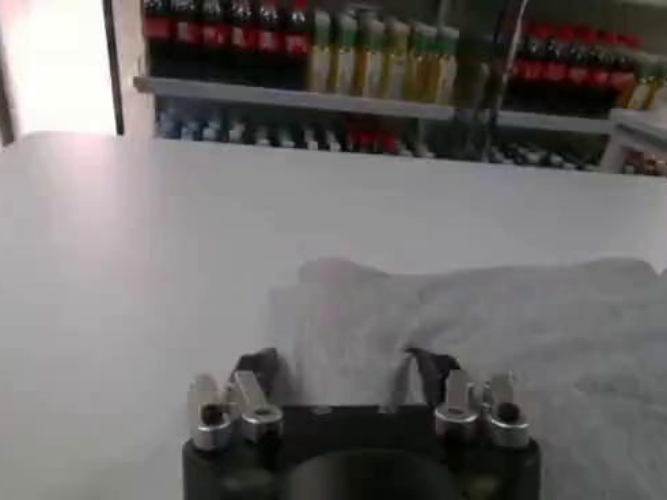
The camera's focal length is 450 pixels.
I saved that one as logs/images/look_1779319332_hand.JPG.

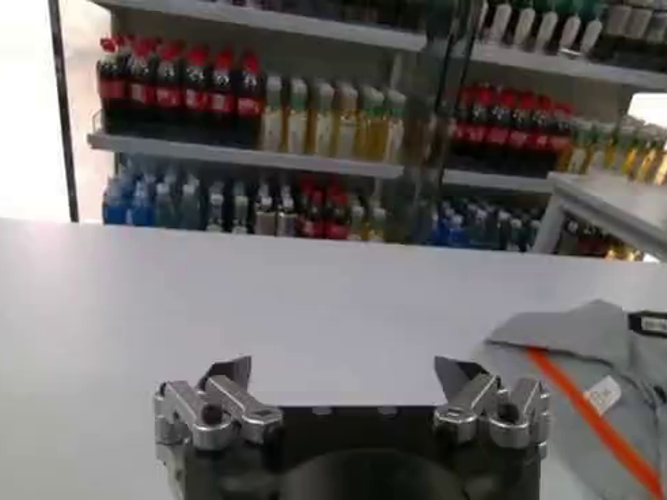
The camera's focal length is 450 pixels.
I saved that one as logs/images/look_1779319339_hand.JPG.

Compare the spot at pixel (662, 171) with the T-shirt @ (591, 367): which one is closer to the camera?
T-shirt @ (591, 367)
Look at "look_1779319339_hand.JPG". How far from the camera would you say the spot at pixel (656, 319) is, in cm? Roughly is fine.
37
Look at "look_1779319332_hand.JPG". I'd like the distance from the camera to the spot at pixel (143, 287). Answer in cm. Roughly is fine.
27
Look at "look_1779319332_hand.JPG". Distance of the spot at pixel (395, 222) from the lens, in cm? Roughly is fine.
40
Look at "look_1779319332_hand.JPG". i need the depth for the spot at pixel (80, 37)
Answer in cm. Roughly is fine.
166
